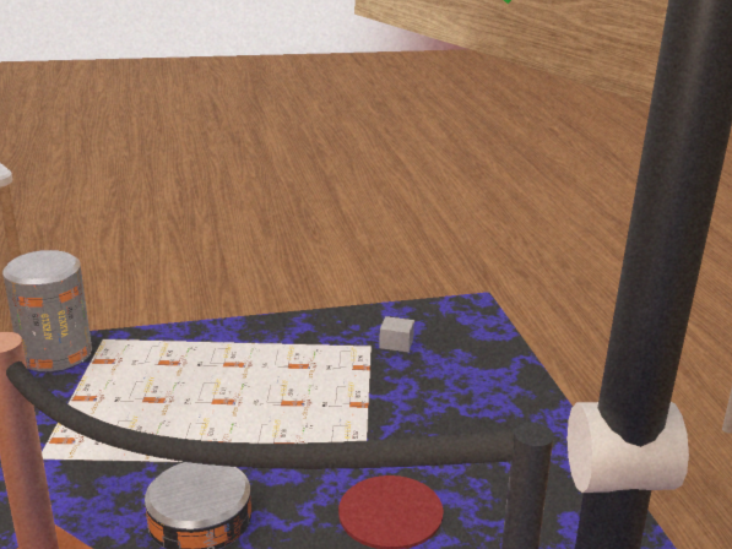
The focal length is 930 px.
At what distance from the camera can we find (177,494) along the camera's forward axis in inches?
30.25

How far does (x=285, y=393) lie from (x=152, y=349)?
0.172 m

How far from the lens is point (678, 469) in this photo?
590 millimetres

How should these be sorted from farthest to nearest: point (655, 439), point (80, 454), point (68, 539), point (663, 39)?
1. point (80, 454)
2. point (68, 539)
3. point (655, 439)
4. point (663, 39)

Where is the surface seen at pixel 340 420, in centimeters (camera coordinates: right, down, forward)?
(-2.5, 14.4, 91.9)

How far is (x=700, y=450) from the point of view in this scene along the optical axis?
2.140 meters

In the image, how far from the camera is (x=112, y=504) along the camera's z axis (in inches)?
31.86

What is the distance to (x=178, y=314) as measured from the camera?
267.4cm

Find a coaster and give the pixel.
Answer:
(390, 512)

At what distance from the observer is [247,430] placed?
90.3 centimetres

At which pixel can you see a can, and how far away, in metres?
[48, 309], 0.953 metres

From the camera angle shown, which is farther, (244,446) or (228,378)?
(228,378)

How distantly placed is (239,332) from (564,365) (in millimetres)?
1556

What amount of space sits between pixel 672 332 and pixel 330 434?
1.414 feet

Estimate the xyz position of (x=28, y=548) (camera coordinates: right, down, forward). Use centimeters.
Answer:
(-24.0, 19.6, 67.7)

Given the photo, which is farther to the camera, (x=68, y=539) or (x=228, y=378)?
(x=228, y=378)

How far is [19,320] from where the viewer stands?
962 millimetres

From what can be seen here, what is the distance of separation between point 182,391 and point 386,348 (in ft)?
0.746

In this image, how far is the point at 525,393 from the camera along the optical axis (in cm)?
96.5
